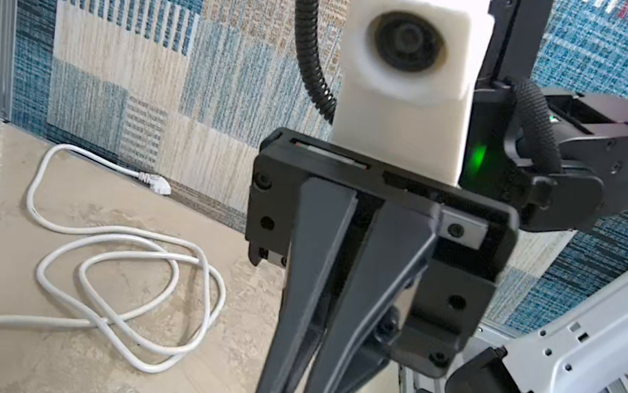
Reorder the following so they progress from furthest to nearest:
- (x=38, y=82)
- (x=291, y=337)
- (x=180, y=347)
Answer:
(x=38, y=82) → (x=180, y=347) → (x=291, y=337)

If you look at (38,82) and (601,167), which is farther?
(38,82)

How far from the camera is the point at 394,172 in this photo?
17.4cm

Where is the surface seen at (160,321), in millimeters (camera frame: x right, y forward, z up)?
(-172, 501, -130)

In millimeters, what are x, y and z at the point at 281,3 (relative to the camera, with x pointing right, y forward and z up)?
(-45, 611, 237)

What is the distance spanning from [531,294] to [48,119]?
2.676 ft

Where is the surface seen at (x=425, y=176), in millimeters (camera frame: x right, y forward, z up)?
(41, 176, 7)

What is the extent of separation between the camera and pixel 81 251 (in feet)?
1.763

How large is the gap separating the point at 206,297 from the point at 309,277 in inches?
16.39

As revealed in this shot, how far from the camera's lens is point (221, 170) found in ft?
2.400

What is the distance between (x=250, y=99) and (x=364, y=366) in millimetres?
566

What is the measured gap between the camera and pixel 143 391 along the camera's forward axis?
1.402 ft

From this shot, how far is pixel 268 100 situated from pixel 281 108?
22 millimetres

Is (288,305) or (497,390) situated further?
(497,390)

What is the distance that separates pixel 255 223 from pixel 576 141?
6.65 inches

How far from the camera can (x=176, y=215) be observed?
66.4 centimetres

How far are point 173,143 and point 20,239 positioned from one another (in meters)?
0.273

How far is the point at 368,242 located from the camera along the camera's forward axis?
0.147 m

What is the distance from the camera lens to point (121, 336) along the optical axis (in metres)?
0.466

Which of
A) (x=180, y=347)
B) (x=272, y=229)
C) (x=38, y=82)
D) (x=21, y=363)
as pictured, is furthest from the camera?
(x=38, y=82)

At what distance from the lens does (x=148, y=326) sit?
0.490m

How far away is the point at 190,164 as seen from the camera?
0.737 m

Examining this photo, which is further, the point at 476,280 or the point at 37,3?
the point at 37,3
